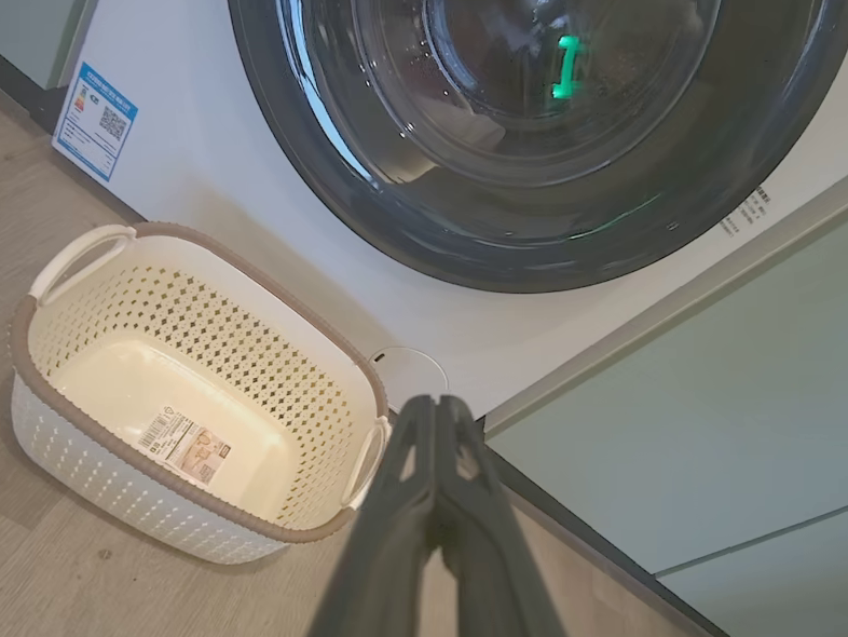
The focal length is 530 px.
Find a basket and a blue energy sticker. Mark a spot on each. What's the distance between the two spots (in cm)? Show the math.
Basket: at (202, 405), depth ≈ 58.2 cm
Blue energy sticker: at (101, 113), depth ≈ 56.7 cm
Difference across the image ≈ 33.4 cm
Depth difference = 58.2 - 56.7 = 1.5 cm
Distance = sqrt(difference across the image^2 + depth difference^2) = sqrt(33.4^2 + 1.5^2) = 33.4 cm
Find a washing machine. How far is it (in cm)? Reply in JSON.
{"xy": [480, 149], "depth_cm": 51.6}
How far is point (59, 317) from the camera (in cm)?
43.5
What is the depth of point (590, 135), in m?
0.489
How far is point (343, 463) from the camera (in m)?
0.546
